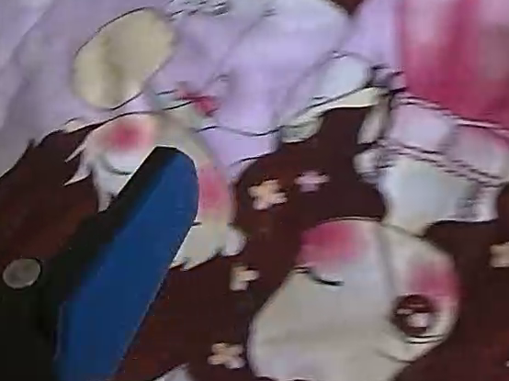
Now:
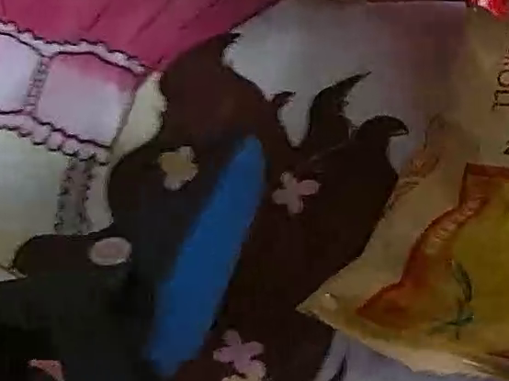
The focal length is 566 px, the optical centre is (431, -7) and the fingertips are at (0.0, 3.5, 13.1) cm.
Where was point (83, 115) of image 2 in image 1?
[481, 159]
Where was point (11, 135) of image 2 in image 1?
[430, 164]
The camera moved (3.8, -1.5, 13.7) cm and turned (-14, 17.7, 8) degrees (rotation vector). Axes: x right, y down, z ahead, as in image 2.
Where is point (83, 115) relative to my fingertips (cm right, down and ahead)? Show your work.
Same point in image 1: (481, 159)
Lens distortion: too large to triangulate
Estimated depth ≈ 12.1 cm
Right of the camera ≈ -8.8 cm
Down from the camera ≈ 3.1 cm
From the fingertips = (right, down, depth) − fingertips = (-8.8, 3.1, 12.1) − (0.0, 3.5, 13.1) = (-8.8, -0.4, -1.0) cm
Between the fingers? no
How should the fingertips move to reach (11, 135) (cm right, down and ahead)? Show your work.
Same point in image 1: (430, 164)
Lens distortion: too large to triangulate
Estimated depth ≈ 11.3 cm
Right of the camera ≈ -10.9 cm
Down from the camera ≈ 3.7 cm
From the fingertips = (right, down, depth) − fingertips = (-10.9, 3.7, 11.3) − (0.0, 3.5, 13.1) = (-10.9, 0.2, -1.8) cm
Between the fingers? no
